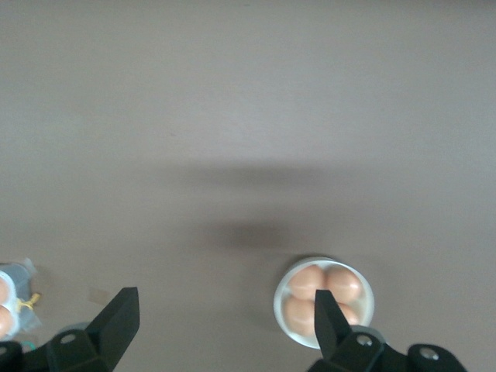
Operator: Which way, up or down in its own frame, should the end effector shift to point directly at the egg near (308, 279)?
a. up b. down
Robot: b
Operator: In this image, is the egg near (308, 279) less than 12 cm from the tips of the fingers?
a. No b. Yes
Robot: a
